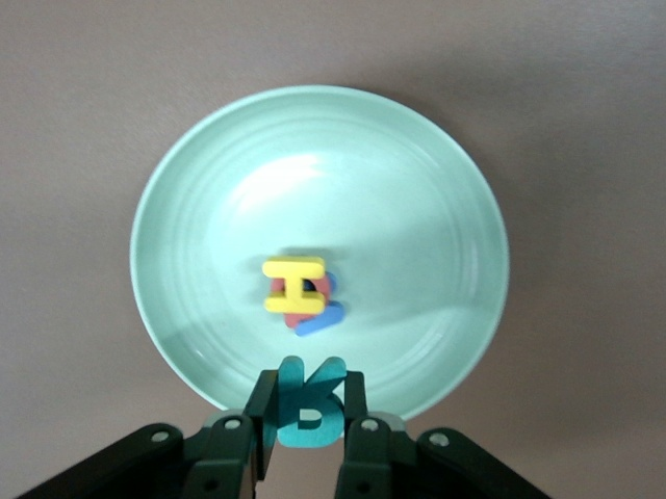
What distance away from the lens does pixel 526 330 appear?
24.9 cm

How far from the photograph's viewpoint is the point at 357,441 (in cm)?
11.0

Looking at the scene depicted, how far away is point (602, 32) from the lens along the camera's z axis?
0.645 feet

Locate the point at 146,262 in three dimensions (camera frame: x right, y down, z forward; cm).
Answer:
(-10.3, 0.5, 21.7)

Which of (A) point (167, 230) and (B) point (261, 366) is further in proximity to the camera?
(B) point (261, 366)

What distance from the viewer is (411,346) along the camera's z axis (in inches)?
9.67

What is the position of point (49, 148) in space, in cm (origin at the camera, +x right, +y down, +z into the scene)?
(-15.8, -5.8, 22.1)

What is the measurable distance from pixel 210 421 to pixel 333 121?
14.8 cm

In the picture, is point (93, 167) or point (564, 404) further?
point (564, 404)

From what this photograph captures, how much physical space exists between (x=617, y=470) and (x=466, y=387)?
0.132m

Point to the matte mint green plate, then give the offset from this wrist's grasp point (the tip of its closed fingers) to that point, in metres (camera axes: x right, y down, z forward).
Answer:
(426, 251), offset (0.061, -0.064, 0.065)

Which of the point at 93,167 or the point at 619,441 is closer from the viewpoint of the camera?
the point at 93,167

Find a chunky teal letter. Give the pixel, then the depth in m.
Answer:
(309, 409), 0.147 m

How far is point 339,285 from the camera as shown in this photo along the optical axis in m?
0.239

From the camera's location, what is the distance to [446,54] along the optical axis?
0.661 feet

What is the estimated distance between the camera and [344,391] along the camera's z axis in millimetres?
144

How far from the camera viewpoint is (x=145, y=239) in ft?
0.695

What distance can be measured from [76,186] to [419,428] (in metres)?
0.263

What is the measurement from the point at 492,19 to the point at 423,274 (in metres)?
0.136
